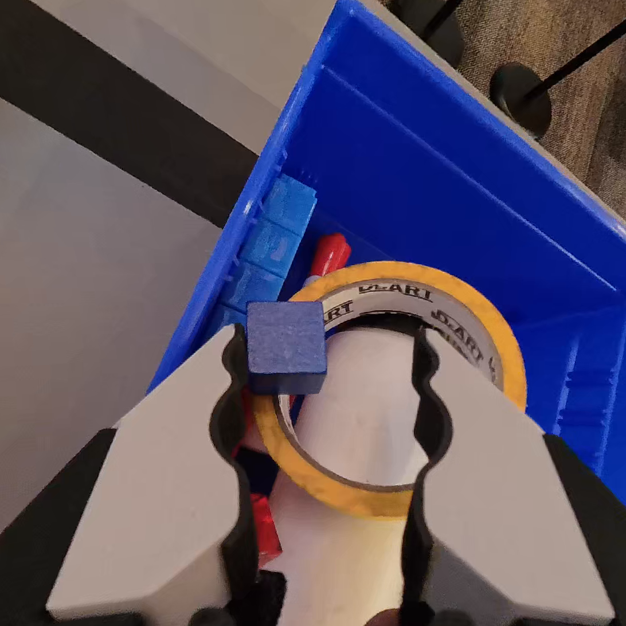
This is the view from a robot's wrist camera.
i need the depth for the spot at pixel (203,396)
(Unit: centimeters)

I'd estimate 10.0 centimeters.

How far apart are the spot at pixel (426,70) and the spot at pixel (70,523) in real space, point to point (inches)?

Roughly 7.2 inches in a straight line.

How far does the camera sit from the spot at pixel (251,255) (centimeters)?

The spot at pixel (251,255) sits about 18.4 centimeters away.

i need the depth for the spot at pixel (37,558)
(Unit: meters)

Somewhere near 0.064 meters.

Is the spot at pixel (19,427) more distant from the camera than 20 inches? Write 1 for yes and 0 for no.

0

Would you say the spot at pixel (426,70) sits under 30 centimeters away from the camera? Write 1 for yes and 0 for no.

1

